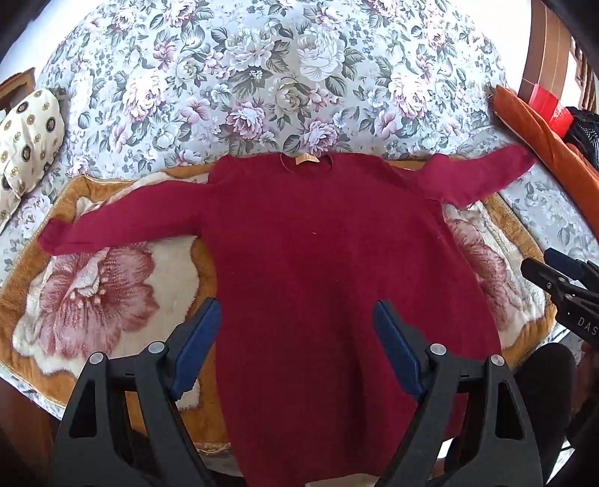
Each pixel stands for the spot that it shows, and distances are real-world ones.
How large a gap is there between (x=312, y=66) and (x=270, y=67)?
87mm

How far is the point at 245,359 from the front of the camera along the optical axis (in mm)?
191

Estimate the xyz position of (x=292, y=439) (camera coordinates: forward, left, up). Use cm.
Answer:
(14.3, 0.4, -16.3)

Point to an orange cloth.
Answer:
[542,142]

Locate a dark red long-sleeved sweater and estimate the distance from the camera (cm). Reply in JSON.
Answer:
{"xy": [318, 262], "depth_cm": 26.1}

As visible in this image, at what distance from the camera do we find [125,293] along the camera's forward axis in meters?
0.227

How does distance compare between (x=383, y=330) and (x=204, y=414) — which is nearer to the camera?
(x=383, y=330)

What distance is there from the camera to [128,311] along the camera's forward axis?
21.3 centimetres

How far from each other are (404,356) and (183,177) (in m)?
0.463

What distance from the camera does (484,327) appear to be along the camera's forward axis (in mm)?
199

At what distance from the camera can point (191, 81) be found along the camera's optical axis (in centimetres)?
35.3

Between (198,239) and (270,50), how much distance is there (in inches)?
15.84

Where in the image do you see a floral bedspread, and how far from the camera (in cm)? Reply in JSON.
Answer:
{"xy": [261, 75], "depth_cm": 36.7}

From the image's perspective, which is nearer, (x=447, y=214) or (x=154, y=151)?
(x=447, y=214)

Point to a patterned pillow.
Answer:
(26, 138)

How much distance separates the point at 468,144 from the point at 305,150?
44.1 centimetres

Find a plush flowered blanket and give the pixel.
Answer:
(93, 299)

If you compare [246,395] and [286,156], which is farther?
[286,156]

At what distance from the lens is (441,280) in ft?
0.793

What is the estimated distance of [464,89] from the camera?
38.8 centimetres

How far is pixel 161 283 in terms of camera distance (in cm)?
24.5

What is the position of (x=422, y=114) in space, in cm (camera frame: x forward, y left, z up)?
(42.6, -29.8, 31.1)
